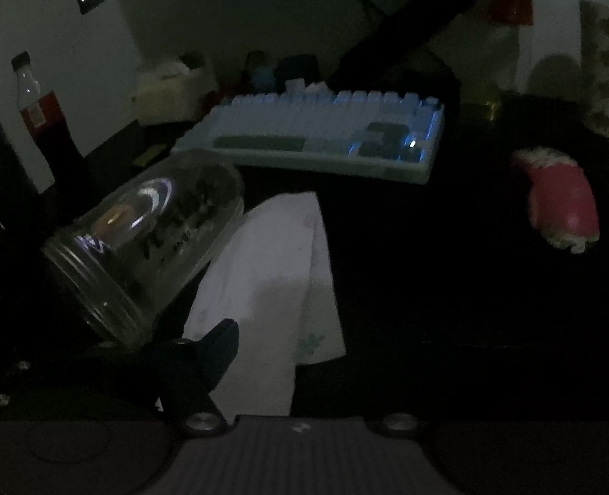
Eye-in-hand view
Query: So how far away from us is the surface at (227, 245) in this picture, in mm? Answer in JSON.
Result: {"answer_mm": 243}
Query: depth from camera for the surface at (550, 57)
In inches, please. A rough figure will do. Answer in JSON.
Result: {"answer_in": 14}
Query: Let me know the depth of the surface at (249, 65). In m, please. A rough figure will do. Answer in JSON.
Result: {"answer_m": 0.57}
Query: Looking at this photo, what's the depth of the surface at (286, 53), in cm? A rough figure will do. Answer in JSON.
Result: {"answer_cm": 54}
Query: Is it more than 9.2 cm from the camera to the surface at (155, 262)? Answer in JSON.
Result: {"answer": true}
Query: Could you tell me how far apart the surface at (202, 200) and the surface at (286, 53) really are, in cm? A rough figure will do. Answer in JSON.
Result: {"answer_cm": 46}
